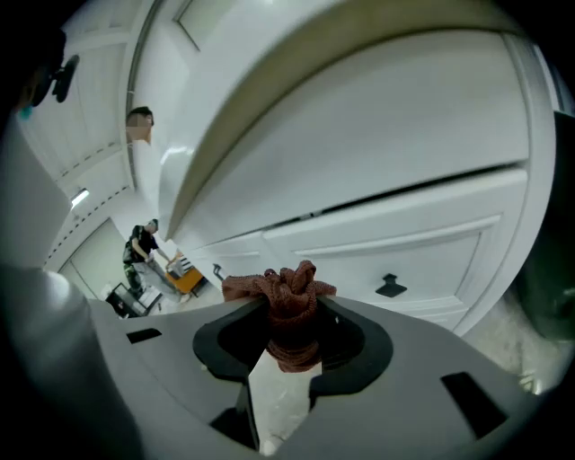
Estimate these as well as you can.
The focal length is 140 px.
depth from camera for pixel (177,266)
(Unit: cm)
143.2 centimetres

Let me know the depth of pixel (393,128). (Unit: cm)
6.2 centimetres

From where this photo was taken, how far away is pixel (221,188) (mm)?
160 millimetres

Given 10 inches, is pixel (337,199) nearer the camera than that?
Yep

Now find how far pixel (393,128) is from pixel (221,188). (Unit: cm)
18.3 centimetres

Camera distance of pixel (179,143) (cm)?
8.9 centimetres

